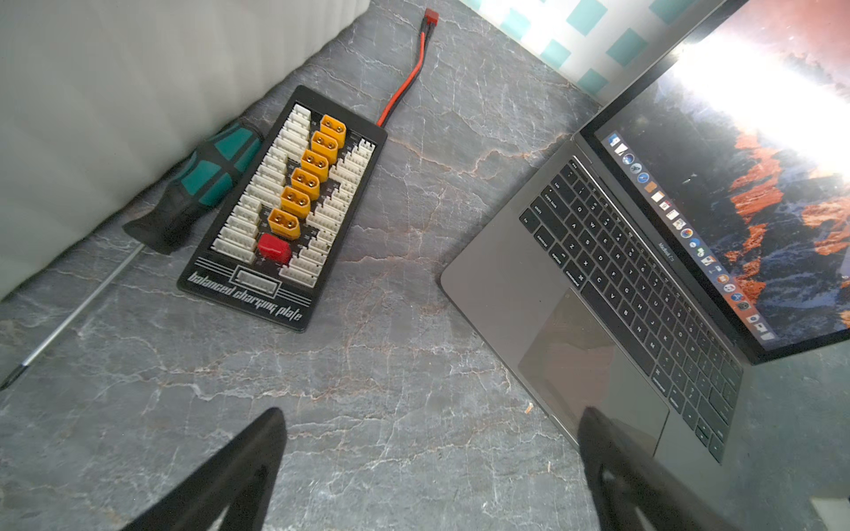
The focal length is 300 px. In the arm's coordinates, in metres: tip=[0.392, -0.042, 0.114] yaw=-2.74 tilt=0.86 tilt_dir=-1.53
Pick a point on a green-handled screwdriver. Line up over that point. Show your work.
Green-handled screwdriver: at (219, 159)
Where the gripper would land: (367, 394)
Error right in the picture ≈ -0.095 m
Error up in the picture ≈ 0.120 m
Picture right, in the arm's axes = (cos(yaw), sin(yaw)) = (cos(-2.74), sin(-2.74)) = (-0.920, -0.391)
Picture up, in the arm's axes = (-sin(yaw), cos(yaw)) = (0.391, -0.920)
Move = error right * picture right + error up * picture up = -0.095 * (-0.920, -0.391) + 0.120 * (0.391, -0.920) = (0.134, -0.073) m
Target = tip + move = (0.392, -0.042) + (0.134, -0.073) = (0.526, -0.115) m
Distance to move = sqrt(0.134^2 + (-0.073)^2) = 0.153 m
Lined up already (within 0.02 m)? 0.153 >= 0.02, so no
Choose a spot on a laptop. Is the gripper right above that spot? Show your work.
Laptop: at (656, 270)
Where the gripper would land: (367, 394)
Error right in the picture ≈ 0.278 m
Error up in the picture ≈ 0.098 m
Picture right, in the arm's axes = (cos(yaw), sin(yaw)) = (cos(-2.74), sin(-2.74)) = (-0.920, -0.391)
Picture up, in the arm's axes = (-sin(yaw), cos(yaw)) = (0.391, -0.920)
Move = error right * picture right + error up * picture up = 0.278 * (-0.920, -0.391) + 0.098 * (0.391, -0.920) = (-0.217, -0.199) m
Target = tip + move = (0.392, -0.042) + (-0.217, -0.199) = (0.175, -0.241) m
Distance to move = sqrt((-0.217)^2 + (-0.199)^2) = 0.294 m
Lined up (within 0.02 m)? 0.294 >= 0.02, so no
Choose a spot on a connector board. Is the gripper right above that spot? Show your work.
Connector board: at (264, 259)
Where the gripper would land: (367, 394)
Error right in the picture ≈ -0.067 m
Error up in the picture ≈ 0.071 m
Picture right, in the arm's axes = (cos(yaw), sin(yaw)) = (cos(-2.74), sin(-2.74)) = (-0.920, -0.391)
Picture up, in the arm's axes = (-sin(yaw), cos(yaw)) = (0.391, -0.920)
Move = error right * picture right + error up * picture up = -0.067 * (-0.920, -0.391) + 0.071 * (0.391, -0.920) = (0.089, -0.039) m
Target = tip + move = (0.392, -0.042) + (0.089, -0.039) = (0.481, -0.081) m
Distance to move = sqrt(0.089^2 + (-0.039)^2) = 0.097 m
Lined up (within 0.02 m)? 0.097 >= 0.02, so no
